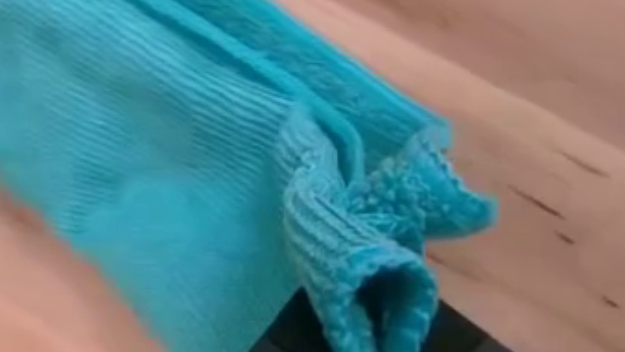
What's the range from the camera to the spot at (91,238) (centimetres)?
17.2 cm

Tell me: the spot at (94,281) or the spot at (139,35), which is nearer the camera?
the spot at (139,35)

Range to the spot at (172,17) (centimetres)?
15.5 cm

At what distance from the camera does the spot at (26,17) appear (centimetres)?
16.2 cm

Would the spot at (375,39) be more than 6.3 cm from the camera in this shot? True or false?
true

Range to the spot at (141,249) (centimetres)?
16.7 cm

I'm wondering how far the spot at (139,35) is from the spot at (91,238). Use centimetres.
6.0 cm

